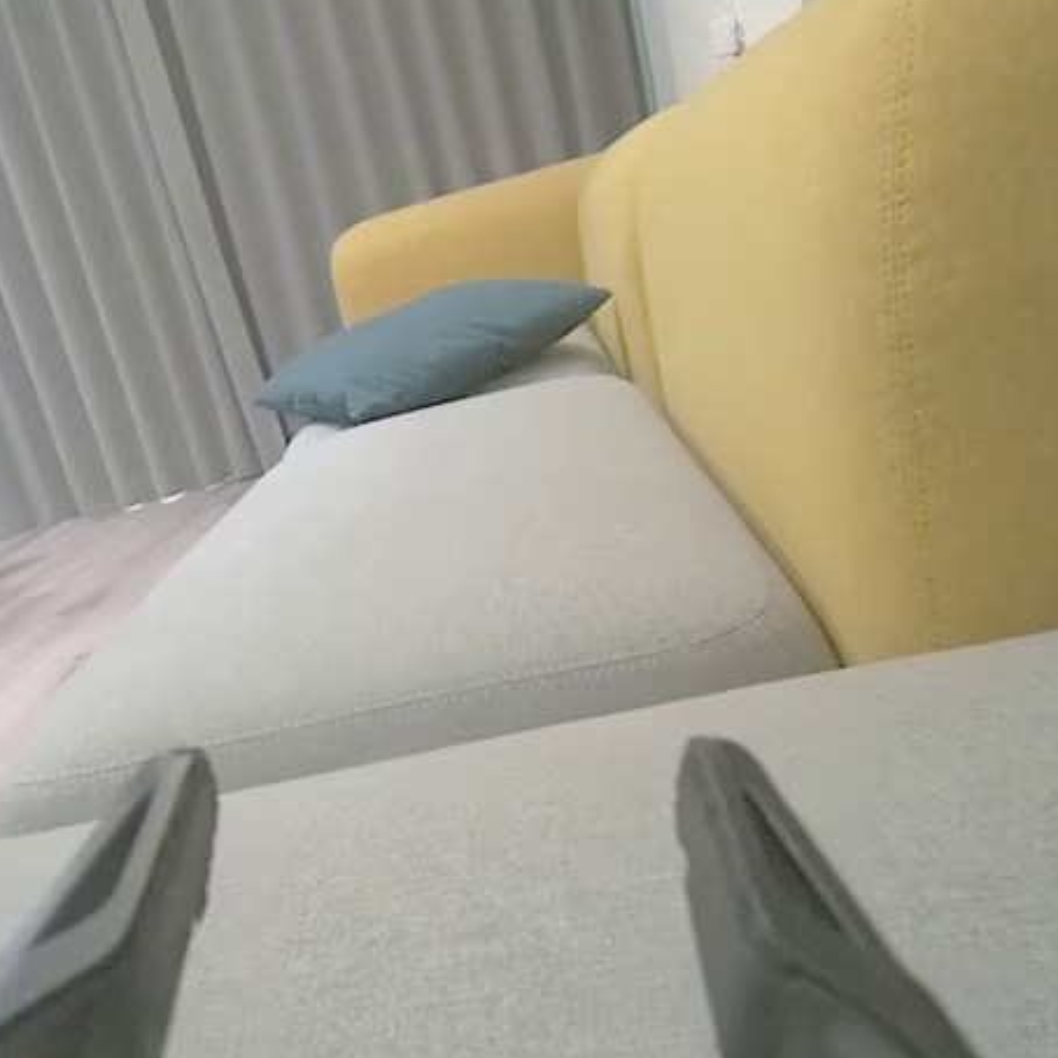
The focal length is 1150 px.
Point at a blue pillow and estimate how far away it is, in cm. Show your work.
Position in the image: (401, 360)
Endpoints: (282, 412), (583, 286)
Size in pixels = sqrt((583 - 282)^2 + (412 - 286)^2) = 326 px
Real size: about 52.2 cm
Distance from the camera = focal length * real size / size in pixels = 1150 * 52.2 / 326 = 184.1 cm
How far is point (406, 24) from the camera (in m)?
3.404
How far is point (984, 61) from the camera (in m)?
0.501
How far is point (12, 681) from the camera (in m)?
2.241
